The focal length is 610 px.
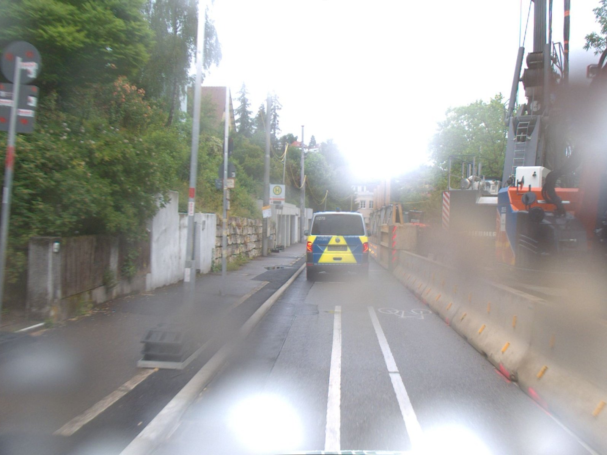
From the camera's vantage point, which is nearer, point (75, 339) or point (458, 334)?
point (75, 339)

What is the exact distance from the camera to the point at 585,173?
831 cm

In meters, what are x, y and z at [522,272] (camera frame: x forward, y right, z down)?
(8.51, 3.08, 0.60)

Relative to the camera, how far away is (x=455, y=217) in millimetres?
19272

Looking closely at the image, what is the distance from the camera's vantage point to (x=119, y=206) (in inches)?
395

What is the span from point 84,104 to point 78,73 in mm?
8513

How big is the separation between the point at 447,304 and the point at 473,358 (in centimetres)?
344

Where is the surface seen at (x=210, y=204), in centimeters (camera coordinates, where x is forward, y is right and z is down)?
(2142, -324, -76)

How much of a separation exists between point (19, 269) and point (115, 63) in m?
3.58

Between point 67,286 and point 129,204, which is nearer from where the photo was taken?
point 67,286

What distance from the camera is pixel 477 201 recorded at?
18910 mm

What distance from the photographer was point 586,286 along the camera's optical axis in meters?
8.19

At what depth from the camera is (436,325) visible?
952 centimetres

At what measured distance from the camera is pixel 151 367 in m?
6.23

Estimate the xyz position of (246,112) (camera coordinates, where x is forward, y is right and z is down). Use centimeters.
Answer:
(7546, -700, -1347)

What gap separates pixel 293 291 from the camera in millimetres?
14079

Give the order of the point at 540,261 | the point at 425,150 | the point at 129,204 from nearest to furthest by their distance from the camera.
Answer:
the point at 540,261 → the point at 129,204 → the point at 425,150

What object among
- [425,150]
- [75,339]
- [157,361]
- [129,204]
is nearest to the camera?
[157,361]

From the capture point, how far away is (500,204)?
31.8 feet

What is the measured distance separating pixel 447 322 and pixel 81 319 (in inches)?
217

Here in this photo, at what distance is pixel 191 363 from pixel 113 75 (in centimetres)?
631

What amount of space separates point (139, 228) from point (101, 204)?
57.9 inches
